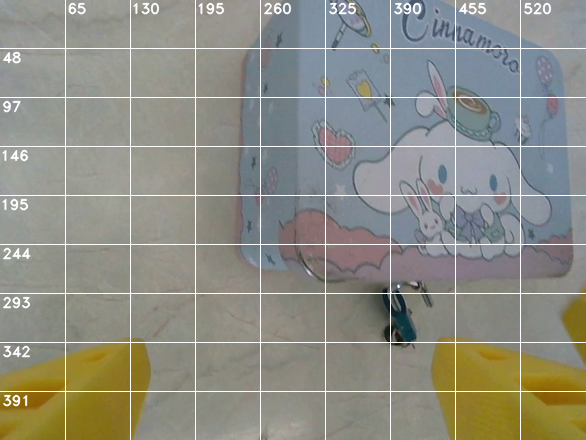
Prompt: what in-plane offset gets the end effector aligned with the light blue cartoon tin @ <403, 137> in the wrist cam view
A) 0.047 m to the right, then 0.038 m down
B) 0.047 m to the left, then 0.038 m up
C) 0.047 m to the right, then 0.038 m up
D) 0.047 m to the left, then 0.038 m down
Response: C)

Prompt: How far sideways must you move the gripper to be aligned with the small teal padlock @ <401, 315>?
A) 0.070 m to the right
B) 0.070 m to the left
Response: A)

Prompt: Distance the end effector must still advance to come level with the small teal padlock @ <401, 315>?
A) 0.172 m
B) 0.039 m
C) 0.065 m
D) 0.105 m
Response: D)

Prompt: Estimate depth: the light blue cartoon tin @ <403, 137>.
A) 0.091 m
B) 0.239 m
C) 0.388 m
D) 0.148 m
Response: D)

